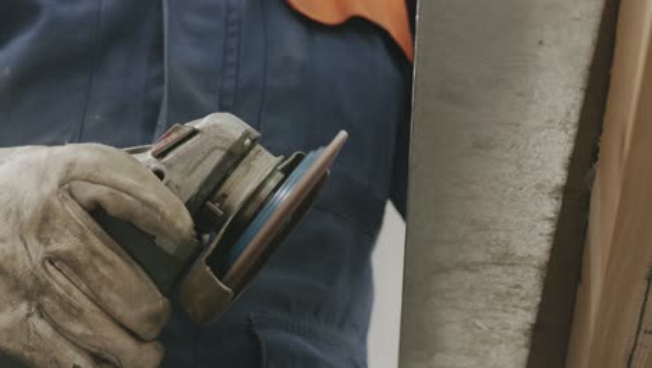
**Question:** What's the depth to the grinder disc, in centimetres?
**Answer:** 76.5 cm.

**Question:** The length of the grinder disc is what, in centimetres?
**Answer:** 11.8 cm.

